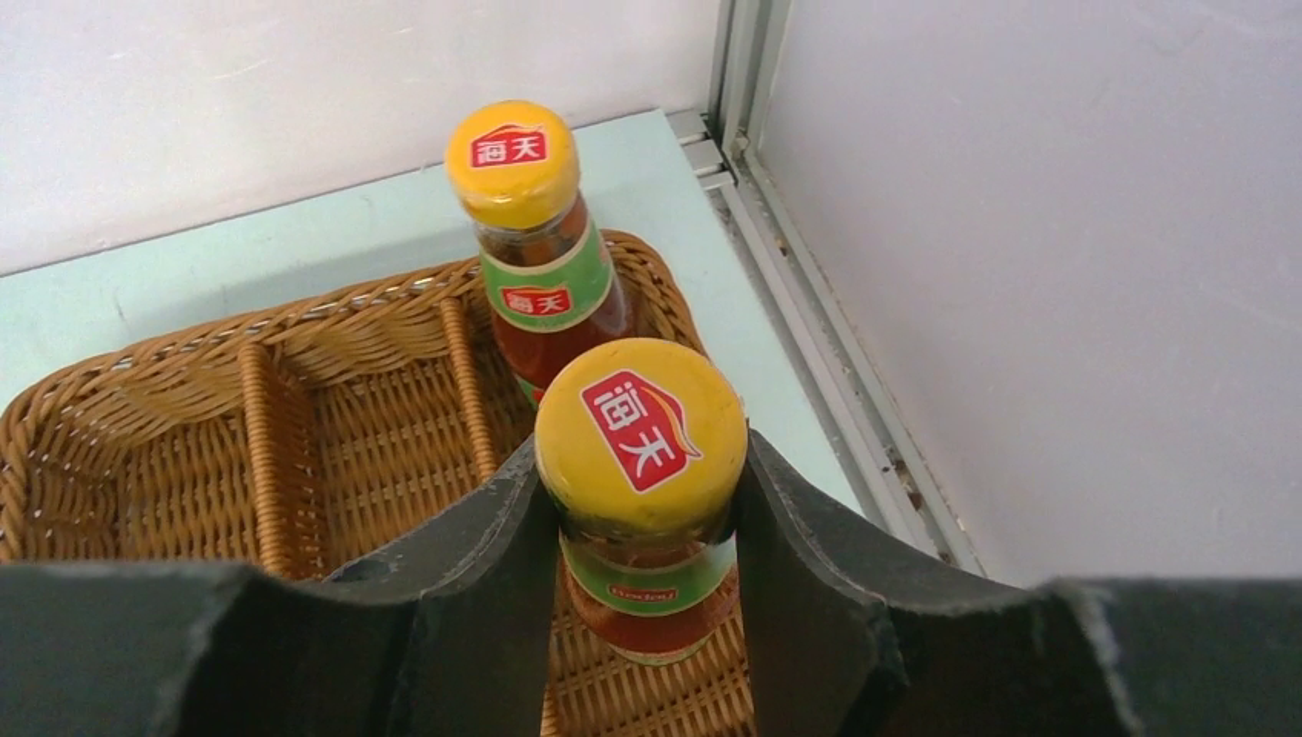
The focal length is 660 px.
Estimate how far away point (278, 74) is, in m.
0.338
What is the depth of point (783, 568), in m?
0.086
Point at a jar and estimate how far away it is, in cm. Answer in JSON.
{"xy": [562, 307], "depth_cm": 20.6}
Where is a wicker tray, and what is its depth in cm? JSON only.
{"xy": [269, 436], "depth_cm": 27.2}
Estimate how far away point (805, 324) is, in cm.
39.4
